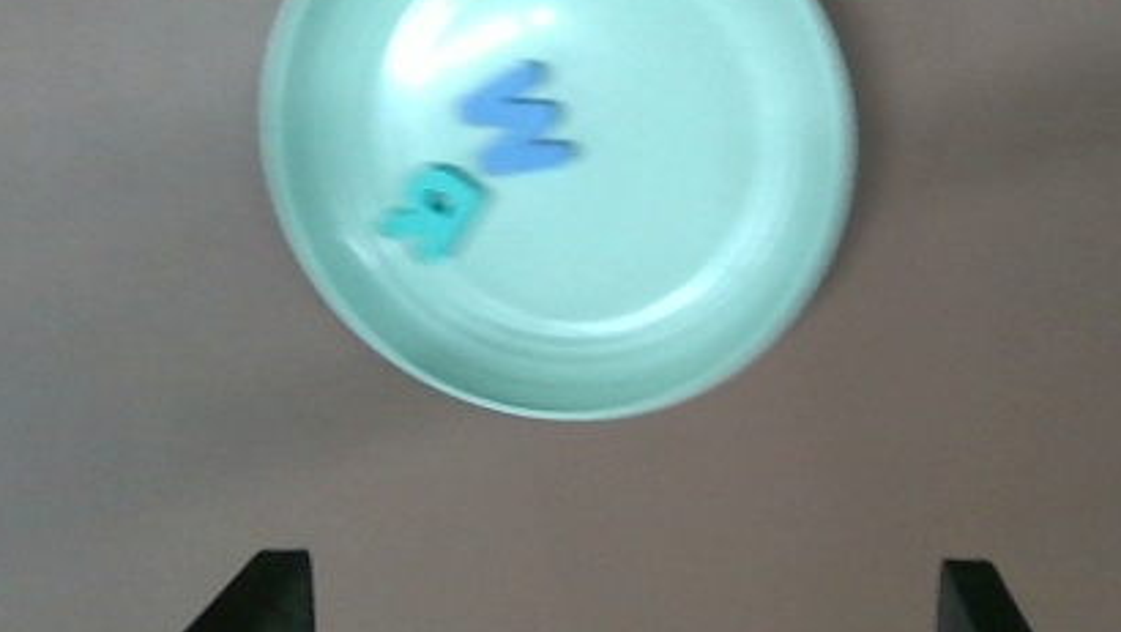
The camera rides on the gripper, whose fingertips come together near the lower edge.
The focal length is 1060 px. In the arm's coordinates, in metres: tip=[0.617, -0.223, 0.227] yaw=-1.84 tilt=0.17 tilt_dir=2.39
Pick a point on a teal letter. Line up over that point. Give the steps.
Teal letter: at (436, 209)
Going straight down, the gripper lands at: (713, 238)
Error right in the picture ≈ -0.102 m
Error up in the picture ≈ 0.011 m
Picture right, in the arm's axes = (cos(yaw), sin(yaw)) = (cos(-1.84), sin(-1.84)) = (-0.266, -0.964)
Picture up, in the arm's axes = (-sin(yaw), cos(yaw)) = (0.964, -0.266)
Move = error right · picture right + error up · picture up = -0.102 · (-0.266, -0.964) + 0.011 · (0.964, -0.266) = (0.038, 0.095) m
New position = tip + move = (0.617, -0.223) + (0.038, 0.095) = (0.655, -0.128) m
Distance to move = √(0.038² + 0.095²) = 0.102 m
Lined up before the move (within 0.02 m)? 0.102 ≥ 0.02, so no
